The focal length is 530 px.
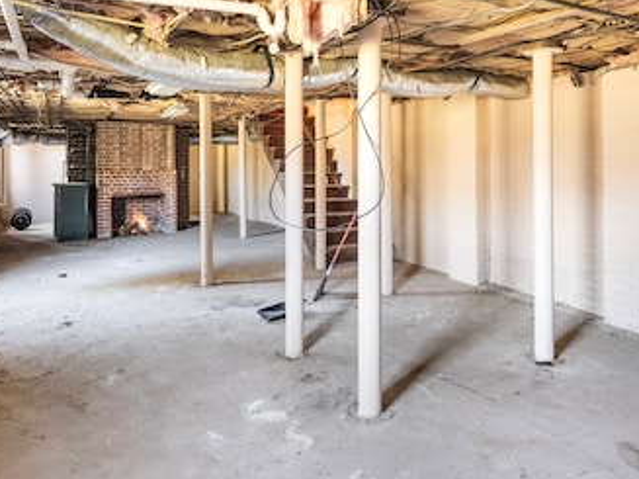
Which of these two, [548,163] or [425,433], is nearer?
[425,433]

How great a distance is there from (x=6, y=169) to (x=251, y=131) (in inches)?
268

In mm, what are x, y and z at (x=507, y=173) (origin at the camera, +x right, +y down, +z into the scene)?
(1975, -726, 5443)

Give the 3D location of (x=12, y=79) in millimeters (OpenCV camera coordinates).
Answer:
(-2962, -1578, 5029)

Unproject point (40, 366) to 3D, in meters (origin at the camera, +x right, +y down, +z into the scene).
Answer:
(-1.86, 0.82, 3.70)

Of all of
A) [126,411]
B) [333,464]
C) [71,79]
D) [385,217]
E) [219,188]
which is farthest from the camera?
[219,188]

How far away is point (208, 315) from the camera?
4786mm

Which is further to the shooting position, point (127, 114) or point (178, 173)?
point (178, 173)

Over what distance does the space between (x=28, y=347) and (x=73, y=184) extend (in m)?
5.82

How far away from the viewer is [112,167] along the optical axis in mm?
9565

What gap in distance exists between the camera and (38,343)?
415 cm

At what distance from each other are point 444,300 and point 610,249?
61.2 inches

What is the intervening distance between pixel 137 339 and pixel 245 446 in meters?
1.85

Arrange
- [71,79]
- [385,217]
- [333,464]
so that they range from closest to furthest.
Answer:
1. [333,464]
2. [71,79]
3. [385,217]

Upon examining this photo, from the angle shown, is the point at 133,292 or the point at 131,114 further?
the point at 131,114

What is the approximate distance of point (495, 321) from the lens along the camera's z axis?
4.59m

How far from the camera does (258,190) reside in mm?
11835

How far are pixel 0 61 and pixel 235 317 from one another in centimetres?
267

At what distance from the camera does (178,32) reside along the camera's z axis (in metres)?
3.32

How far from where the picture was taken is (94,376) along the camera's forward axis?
354 cm

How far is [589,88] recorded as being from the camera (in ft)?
14.9

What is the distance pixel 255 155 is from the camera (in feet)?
38.8

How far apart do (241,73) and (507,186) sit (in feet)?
10.7
